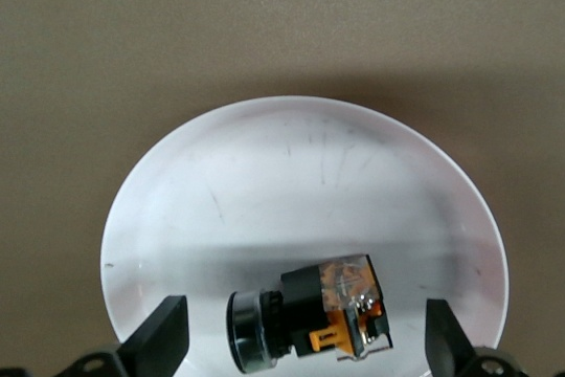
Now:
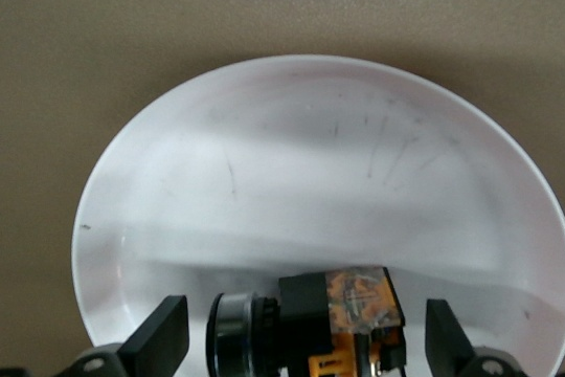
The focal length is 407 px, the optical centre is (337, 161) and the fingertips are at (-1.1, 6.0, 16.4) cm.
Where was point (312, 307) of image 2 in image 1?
[308, 294]
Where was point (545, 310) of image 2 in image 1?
[489, 265]
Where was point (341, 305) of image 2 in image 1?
[332, 289]
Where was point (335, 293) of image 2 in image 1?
[327, 280]
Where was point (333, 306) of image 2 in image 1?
[325, 290]
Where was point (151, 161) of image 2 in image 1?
[151, 204]
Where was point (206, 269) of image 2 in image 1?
[212, 279]
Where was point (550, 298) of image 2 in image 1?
[490, 255]
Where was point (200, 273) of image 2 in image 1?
[207, 283]
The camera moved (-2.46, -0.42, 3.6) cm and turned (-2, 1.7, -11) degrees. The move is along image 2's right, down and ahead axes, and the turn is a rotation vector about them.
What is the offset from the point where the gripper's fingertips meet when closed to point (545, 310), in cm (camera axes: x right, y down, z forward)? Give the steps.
Same point in image 1: (489, 265)
Lens distortion: small
Without the rotation = (489, 265) rotated by (2, -1.7, 11) degrees = (453, 274)
Shift in x = 453 - 545 = -92 px
Pixels from centre = 453 - 337 = 116 px
Depth = (focal length × move right - pixels from centre × move ahead) / shift = (407 × (-2.46) - 116 × 3.6) / (-92) = (-1001.22 - 417.6) / (-92) = -1418.82 / (-92) = 15.4 cm
Right of the camera = (x - centre x) × depth / focal length = (545 - 337) × 15.4 / 407 = 7.9 cm
Down from the camera = (y - centre y) × depth / focal length = (310 - 161) × 15.4 / 407 = 5.6 cm
Offset = (right, down, depth) - fingertips = (7.9, 5.6, 15.4) - (-1.1, 6.0, 16.4) = (9.0, -0.4, -1.0) cm
Is that point where the fingertips would close? no
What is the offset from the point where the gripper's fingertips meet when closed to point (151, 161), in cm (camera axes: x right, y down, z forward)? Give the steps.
Same point in image 1: (151, 204)
Lens distortion: small
Without the rotation = (151, 204) rotated by (2, -1.7, 11) degrees = (133, 152)
Shift in x = 133 - 151 = -18 px
Pixels from centre = 133 - 337 = -204 px
Depth = (focal length × move right - pixels from centre × move ahead) / shift = (407 × (-2.46) - (-204) × 3.6) / (-18) = (-1001.22 - (-734.4)) / (-18) = -266.82 / (-18) = 14.8 cm
Right of the camera = (x - centre x) × depth / focal length = (151 - 337) × 14.8 / 407 = -6.8 cm
Down from the camera = (y - centre y) × depth / focal length = (161 - 161) × 14.8 / 407 = 0.0 cm
Offset = (right, down, depth) - fingertips = (-6.8, 0.0, 14.8) - (-1.1, 6.0, 16.4) = (-5.7, -6.0, -1.6) cm
Is that point where the fingertips would close? no
